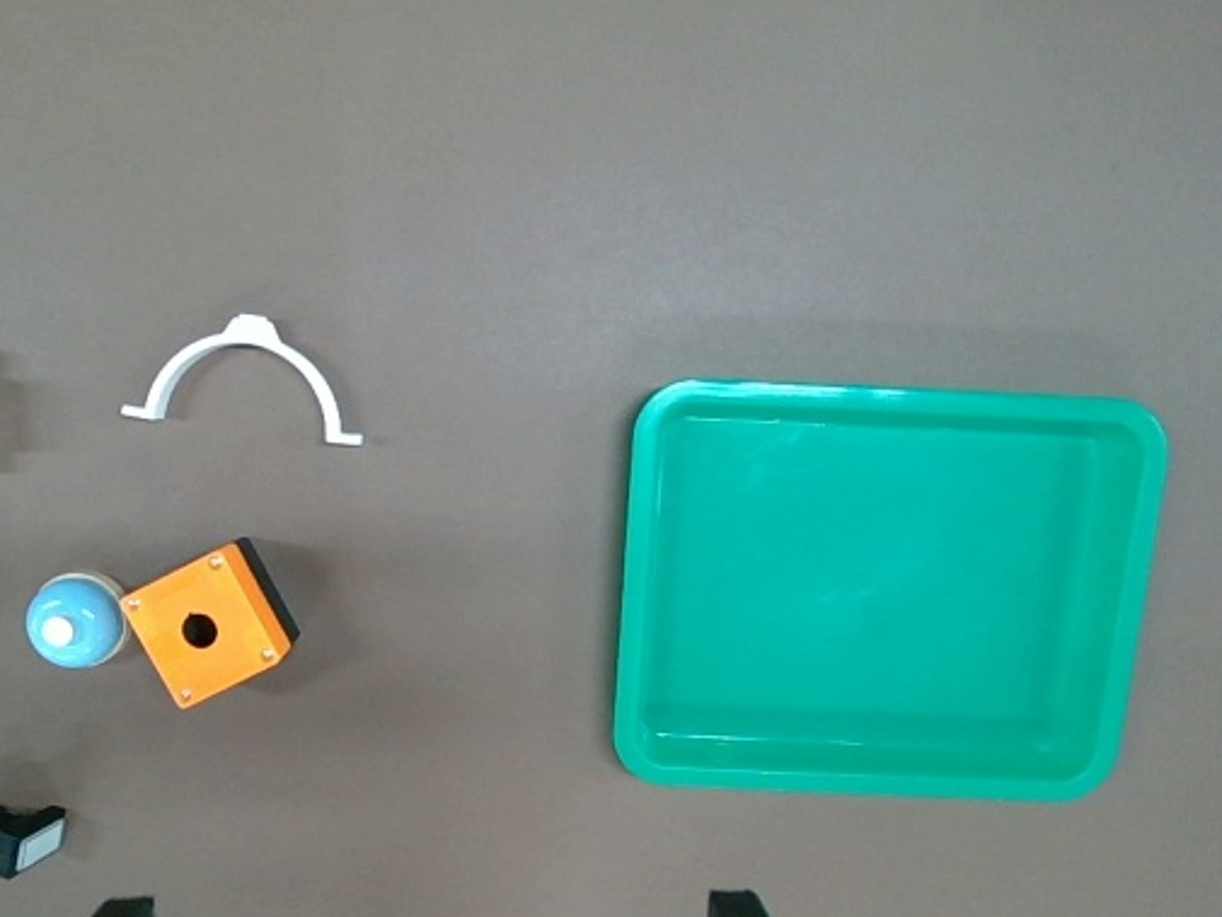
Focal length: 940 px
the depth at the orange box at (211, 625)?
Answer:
about 577 mm
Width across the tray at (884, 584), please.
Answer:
about 327 mm
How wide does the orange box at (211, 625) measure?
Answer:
about 86 mm
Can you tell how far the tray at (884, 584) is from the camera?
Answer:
about 617 mm
